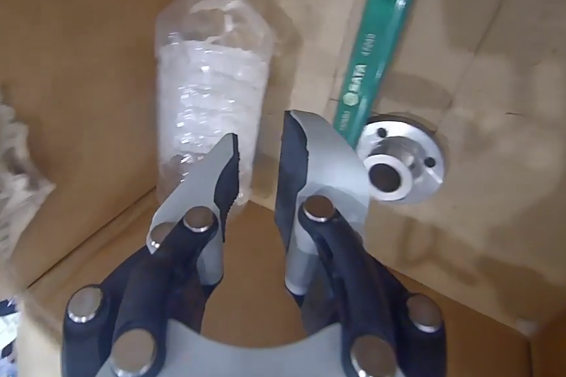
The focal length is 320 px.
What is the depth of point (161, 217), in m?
0.09
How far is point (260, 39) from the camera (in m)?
0.17
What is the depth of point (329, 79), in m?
0.18
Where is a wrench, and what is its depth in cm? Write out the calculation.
Location: (372, 59)
Opposite edges: (352, 49), (391, 61)
Size in pixels = sqrt((391 - 352)**2 + (61 - 49)**2) = 41 px
Actual size ~ 2.0 cm
Depth = focal length * actual size / size in pixels = 320 * 2.0 / 41 = 15.6 cm
